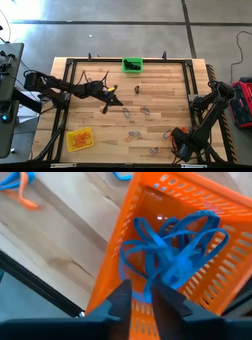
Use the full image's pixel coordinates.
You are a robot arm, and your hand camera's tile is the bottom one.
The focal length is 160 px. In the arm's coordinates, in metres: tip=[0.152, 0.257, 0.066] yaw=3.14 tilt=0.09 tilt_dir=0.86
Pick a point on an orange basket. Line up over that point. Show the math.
Orange basket: at (241, 263)
Going straight down, the gripper lands at: (142, 254)
Offset right in the image ≈ 0.082 m
Offset up in the image ≈ 0.005 m, ignoring height (the point only appears below the landing spot because of the viewpoint)
Image right, in the arm's axes = (cos(yaw), sin(yaw)) = (cos(3.14), sin(3.14)) = (-1.000, 0.002)
Image up, in the arm's axes = (-sin(yaw), cos(yaw)) = (-0.002, -1.000)
Move = offset right * image right + offset up * image up = 0.082 * (-1.000, 0.002) + 0.005 * (-0.002, -1.000) = (-0.082, -0.005) m
New position = tip + move = (0.152, 0.257) + (-0.082, -0.005) = (0.070, 0.252) m
Length of the move = sqrt((-0.082)^2 + (-0.005)^2) = 0.082 m
Lined up already (within 0.02 m)? 0.082 >= 0.02, so no
